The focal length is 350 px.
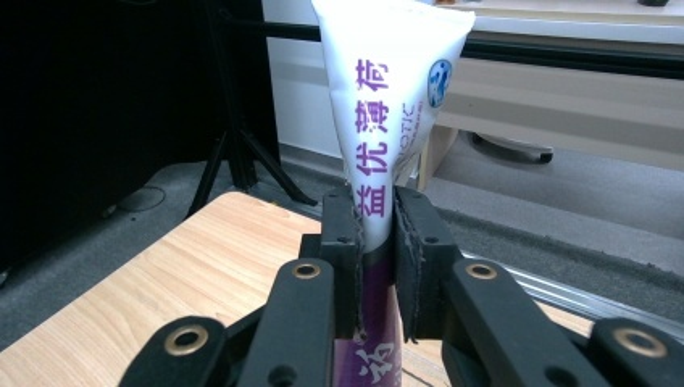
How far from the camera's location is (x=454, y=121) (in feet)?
4.35

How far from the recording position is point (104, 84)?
1223mm

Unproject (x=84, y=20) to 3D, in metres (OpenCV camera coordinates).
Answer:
(-0.806, -0.544, 1.092)

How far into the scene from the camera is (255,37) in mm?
1301

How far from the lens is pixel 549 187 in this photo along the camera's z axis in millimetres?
1529

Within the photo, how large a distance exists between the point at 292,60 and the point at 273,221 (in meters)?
1.21

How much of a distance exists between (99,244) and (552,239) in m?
1.77

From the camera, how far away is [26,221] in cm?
119.6

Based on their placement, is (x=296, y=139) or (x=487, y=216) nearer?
(x=487, y=216)

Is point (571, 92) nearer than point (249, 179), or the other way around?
point (571, 92)

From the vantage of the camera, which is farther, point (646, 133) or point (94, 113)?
point (94, 113)

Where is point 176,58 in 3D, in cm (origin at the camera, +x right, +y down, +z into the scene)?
(-66.3, -54.2, 140.5)

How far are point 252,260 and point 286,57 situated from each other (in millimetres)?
1298

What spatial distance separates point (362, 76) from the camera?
0.08 metres

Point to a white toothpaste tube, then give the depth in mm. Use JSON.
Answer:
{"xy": [387, 104], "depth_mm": 85}

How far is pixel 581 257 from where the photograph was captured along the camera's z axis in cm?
120.9

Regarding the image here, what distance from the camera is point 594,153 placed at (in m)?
1.14

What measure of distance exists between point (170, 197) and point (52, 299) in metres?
0.60
